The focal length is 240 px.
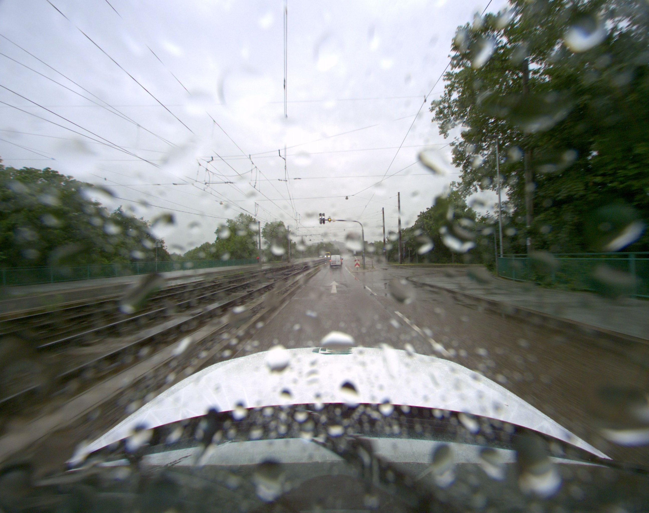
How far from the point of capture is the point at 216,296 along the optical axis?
987 cm

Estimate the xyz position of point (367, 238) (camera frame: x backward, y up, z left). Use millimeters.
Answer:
(-24619, 1653, -3938)

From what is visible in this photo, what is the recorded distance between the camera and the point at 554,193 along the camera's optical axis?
34.6 feet

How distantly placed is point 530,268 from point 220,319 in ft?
40.8

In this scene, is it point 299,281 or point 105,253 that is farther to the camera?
point 105,253

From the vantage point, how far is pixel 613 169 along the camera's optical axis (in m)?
8.84

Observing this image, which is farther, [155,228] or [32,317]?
[155,228]

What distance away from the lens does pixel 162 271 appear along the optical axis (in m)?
29.4

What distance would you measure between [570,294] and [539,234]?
3891 mm

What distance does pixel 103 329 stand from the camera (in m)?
6.09

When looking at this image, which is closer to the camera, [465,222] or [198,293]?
[198,293]

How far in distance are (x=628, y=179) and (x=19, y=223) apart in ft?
103

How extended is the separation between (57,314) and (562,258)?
1672 cm

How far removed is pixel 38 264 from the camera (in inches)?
785

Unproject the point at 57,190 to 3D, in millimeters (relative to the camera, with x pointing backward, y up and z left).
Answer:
(-20371, 5317, 22811)

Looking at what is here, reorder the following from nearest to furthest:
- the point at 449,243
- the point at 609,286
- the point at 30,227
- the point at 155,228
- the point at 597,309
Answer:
1. the point at 597,309
2. the point at 609,286
3. the point at 30,227
4. the point at 449,243
5. the point at 155,228

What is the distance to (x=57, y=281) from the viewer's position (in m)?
18.9

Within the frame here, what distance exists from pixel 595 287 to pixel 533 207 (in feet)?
20.3

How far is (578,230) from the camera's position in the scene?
1135 cm

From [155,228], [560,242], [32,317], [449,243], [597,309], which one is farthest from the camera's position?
[155,228]

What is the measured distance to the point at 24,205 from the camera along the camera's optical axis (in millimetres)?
15832

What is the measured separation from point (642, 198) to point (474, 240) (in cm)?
2997

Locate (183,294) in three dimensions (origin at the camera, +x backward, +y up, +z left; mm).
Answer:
(-10345, -1662, 6212)
